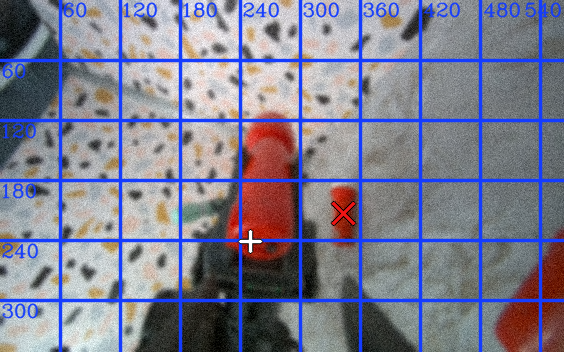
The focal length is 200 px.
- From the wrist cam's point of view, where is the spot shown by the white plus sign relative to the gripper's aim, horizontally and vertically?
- Left by 1.5 centimetres, up by 1.1 centimetres.
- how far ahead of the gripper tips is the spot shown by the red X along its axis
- 25.0 centimetres.
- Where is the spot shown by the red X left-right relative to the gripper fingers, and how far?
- Right by 12.5 centimetres.
